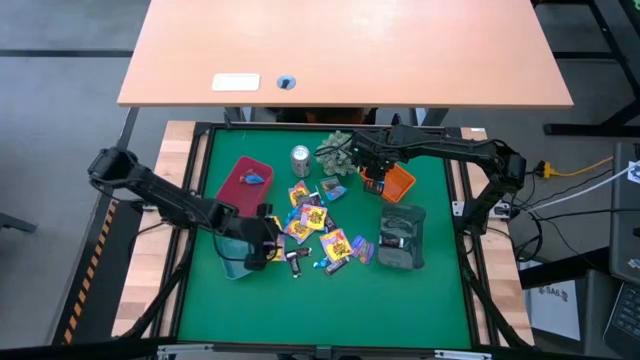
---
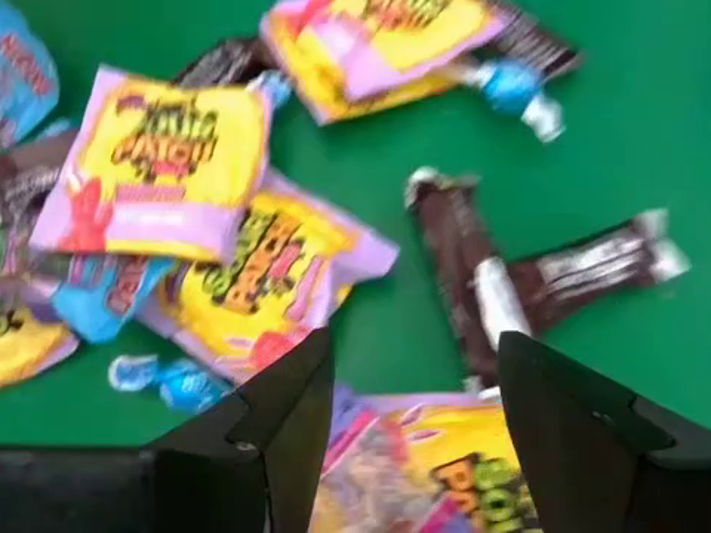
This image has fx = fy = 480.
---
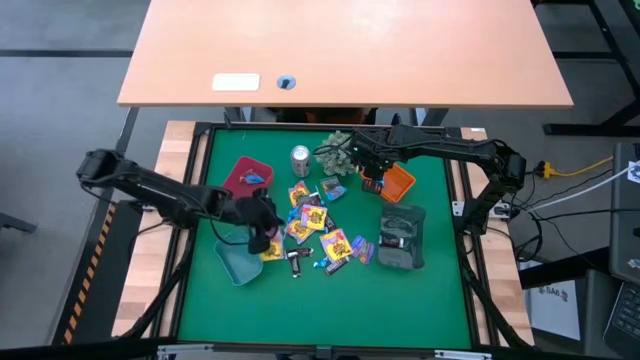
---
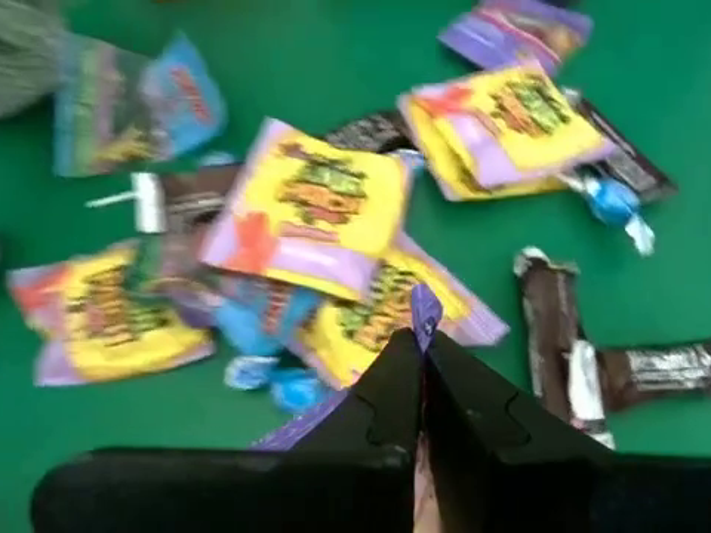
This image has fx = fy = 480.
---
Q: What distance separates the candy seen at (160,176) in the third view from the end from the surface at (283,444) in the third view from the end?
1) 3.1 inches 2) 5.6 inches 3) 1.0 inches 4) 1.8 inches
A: 2)
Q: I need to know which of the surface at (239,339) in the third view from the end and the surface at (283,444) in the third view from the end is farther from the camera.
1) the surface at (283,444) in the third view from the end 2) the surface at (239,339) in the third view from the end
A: 2)
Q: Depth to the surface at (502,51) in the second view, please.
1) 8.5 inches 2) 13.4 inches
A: 1)
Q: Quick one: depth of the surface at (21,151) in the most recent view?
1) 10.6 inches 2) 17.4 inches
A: 1)
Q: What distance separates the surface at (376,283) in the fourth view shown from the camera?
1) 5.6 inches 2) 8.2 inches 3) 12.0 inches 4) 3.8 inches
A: 2)
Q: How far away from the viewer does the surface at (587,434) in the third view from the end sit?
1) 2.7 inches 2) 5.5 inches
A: 1)
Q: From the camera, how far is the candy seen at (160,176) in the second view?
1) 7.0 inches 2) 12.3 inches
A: 1)
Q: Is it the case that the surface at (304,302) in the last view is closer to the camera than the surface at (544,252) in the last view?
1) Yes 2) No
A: 1)
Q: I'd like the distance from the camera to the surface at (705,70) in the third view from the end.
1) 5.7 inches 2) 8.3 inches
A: 2)
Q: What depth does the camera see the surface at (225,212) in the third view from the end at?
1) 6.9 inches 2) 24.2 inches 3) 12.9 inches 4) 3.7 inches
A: 1)
